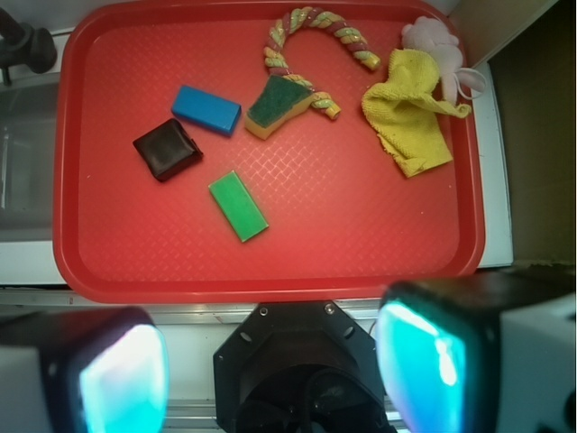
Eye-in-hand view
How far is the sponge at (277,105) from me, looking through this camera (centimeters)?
~26.2 cm

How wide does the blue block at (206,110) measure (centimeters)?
~3.2 cm

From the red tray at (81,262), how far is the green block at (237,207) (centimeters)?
~16.0 cm

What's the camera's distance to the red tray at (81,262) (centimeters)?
~27.6 cm

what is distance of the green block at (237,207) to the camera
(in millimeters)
~268 mm

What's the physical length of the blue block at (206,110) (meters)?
~0.062 m

